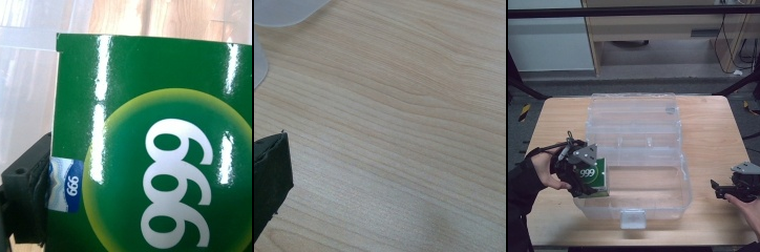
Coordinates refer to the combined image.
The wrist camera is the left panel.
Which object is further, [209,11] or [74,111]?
[209,11]

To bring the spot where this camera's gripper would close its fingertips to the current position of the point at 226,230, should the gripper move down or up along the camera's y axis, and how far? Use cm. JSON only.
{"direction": "down", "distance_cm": 2.4}

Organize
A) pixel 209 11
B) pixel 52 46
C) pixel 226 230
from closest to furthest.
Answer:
pixel 226 230
pixel 209 11
pixel 52 46

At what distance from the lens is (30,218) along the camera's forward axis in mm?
69

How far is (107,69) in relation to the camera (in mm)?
71

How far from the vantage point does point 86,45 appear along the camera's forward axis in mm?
72

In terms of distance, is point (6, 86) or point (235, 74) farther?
point (6, 86)

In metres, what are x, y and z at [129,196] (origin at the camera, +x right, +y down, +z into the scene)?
(0.001, 0.021, 0.070)

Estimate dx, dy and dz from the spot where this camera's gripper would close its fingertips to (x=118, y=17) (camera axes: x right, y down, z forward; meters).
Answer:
(-0.026, -0.138, 0.160)

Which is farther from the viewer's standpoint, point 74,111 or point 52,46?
point 52,46

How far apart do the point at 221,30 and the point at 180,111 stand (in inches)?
9.16

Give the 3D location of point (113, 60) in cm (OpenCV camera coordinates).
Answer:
(-0.4, -2.0, 7.1)

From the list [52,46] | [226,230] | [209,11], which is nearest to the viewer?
[226,230]

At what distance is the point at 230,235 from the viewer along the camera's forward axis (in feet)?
0.220

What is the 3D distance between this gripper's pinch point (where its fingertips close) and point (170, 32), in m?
0.193

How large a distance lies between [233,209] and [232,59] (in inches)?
1.81

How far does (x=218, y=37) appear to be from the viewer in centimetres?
25.4

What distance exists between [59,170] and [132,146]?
0.079 feet

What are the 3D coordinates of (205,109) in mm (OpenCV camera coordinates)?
(24, -5, 68)

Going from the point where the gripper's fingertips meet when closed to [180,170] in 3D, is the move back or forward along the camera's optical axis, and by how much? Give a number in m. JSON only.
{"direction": "back", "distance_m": 0.044}

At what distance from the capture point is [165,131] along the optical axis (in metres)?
0.069

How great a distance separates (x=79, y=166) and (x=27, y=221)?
22mm

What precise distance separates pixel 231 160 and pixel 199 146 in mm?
11

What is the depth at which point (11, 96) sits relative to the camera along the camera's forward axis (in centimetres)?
27.9

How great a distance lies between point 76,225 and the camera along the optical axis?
72mm

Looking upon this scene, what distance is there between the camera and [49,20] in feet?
0.938
